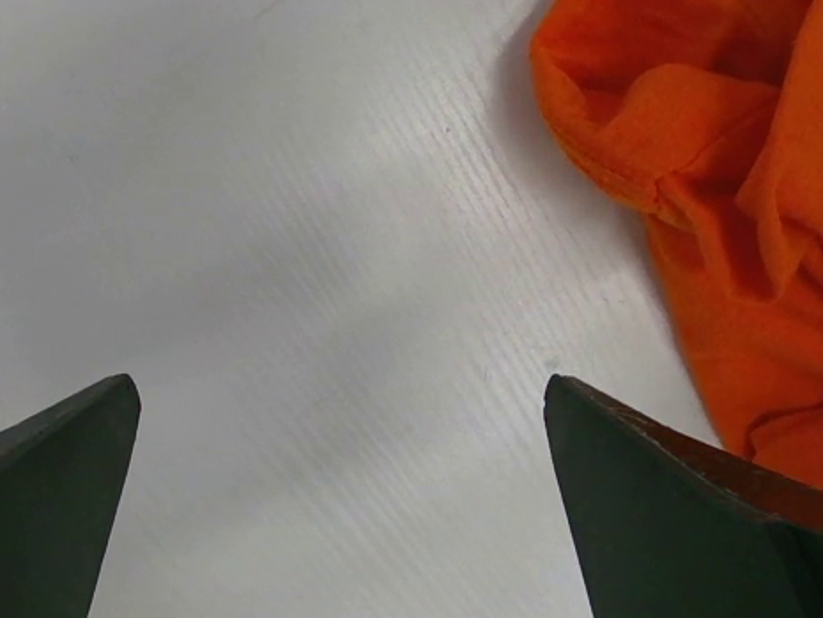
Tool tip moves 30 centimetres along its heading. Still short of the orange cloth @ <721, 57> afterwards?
no
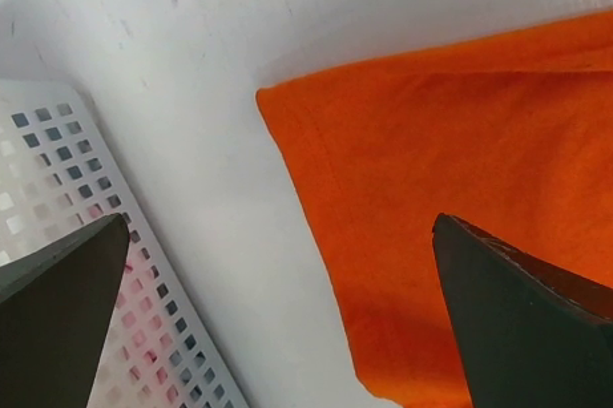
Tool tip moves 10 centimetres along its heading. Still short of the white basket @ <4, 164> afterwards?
no
